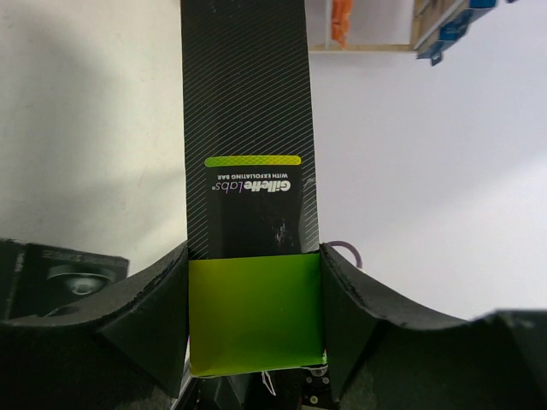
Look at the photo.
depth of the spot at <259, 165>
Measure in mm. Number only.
133
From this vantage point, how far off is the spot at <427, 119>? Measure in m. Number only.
0.719
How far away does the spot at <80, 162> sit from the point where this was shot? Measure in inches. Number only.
10.5
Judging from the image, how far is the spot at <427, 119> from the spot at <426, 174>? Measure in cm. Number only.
12.0
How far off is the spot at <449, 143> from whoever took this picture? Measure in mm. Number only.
723
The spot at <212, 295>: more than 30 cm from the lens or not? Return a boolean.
False
